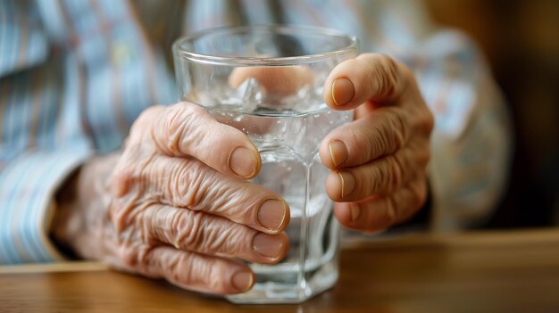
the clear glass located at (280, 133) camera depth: 17 in.
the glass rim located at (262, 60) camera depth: 17 in.
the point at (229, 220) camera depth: 18 in.
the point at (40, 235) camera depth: 22 in.
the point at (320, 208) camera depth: 19 in.
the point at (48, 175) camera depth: 23 in.
